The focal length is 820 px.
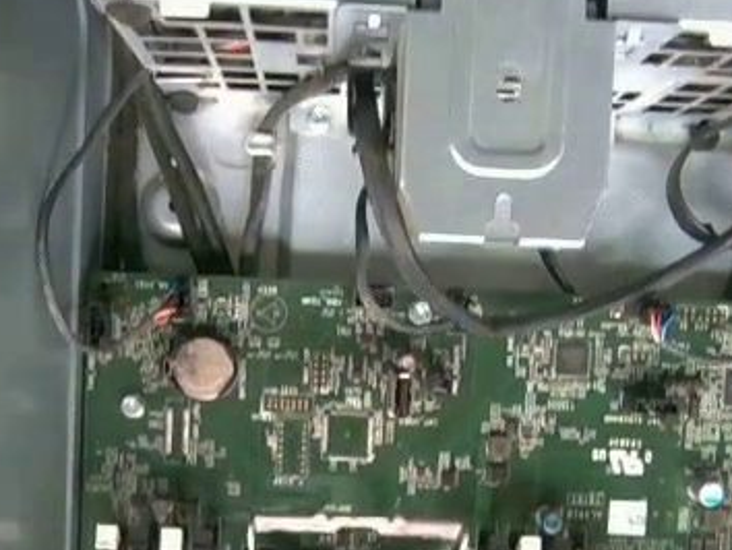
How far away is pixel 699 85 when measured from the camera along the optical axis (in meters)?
0.256

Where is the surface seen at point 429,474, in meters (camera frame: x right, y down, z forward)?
(0.022, 0.069, 0.277)

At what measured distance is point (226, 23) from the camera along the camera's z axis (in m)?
0.216

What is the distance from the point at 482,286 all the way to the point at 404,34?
11.4 centimetres

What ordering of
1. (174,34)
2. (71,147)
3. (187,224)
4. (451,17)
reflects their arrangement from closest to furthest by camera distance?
(451,17) → (174,34) → (71,147) → (187,224)

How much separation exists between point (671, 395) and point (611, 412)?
21mm

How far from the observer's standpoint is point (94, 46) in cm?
27.2

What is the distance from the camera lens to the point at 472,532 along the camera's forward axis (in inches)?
10.92

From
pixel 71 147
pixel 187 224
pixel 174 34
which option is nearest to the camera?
pixel 174 34

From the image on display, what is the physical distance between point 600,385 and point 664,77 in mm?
101

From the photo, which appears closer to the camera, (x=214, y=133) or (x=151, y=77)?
(x=151, y=77)

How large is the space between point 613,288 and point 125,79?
0.174 metres

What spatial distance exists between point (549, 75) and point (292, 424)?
142 mm

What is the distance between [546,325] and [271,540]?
0.118m

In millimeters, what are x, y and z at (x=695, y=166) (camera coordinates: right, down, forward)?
(118, -38, 301)

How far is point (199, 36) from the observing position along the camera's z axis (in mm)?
227

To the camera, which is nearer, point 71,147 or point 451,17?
point 451,17

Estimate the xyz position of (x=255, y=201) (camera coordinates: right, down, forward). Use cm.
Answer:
(-3.9, -2.5, 29.0)

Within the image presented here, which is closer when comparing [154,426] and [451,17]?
[451,17]

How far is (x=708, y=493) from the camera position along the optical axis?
273 mm

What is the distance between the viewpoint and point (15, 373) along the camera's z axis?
0.216m

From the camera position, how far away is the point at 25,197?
8.71 inches

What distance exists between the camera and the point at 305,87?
0.868ft
